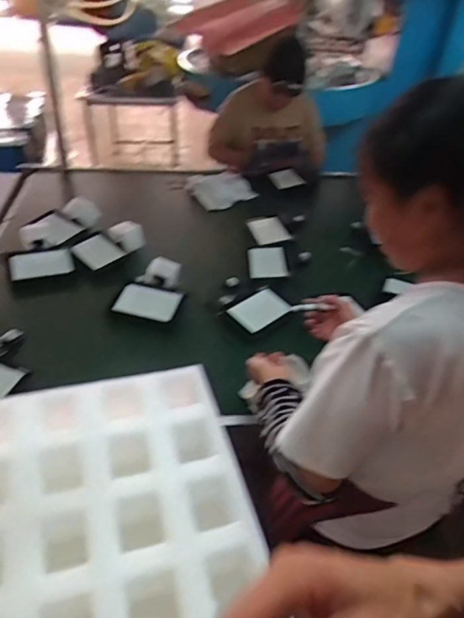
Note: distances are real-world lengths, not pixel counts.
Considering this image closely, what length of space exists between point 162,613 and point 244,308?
2.838ft

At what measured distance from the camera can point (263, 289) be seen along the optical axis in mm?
1278

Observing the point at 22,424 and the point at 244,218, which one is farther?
the point at 244,218

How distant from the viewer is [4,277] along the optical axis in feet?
4.16

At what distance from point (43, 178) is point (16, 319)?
856 mm

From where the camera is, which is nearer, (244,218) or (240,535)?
(240,535)

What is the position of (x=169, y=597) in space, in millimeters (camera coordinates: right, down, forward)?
(-52, 239, 386)

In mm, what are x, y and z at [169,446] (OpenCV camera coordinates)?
(-62, 136, 463)

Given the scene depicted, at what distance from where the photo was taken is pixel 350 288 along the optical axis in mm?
1610

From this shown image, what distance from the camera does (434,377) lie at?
1.782ft

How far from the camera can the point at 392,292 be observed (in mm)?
1321

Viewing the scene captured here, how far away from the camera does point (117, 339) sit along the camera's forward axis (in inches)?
47.34

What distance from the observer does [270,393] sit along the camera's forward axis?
805 millimetres

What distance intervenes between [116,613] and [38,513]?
113mm

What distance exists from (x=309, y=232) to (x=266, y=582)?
1420 mm

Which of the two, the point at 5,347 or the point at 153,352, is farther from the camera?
the point at 153,352

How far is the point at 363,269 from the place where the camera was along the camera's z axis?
1553 mm

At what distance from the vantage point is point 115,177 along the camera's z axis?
6.374 feet

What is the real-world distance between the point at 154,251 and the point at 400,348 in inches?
66.71

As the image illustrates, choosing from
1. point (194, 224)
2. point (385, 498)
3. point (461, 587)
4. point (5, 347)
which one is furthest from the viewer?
point (194, 224)

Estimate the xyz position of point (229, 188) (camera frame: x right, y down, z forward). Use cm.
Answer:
(-1.1, -46.3, 179.5)

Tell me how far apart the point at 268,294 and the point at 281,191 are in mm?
684

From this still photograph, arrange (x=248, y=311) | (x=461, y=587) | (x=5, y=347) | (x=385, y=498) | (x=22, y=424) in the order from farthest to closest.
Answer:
(x=248, y=311) → (x=5, y=347) → (x=385, y=498) → (x=22, y=424) → (x=461, y=587)
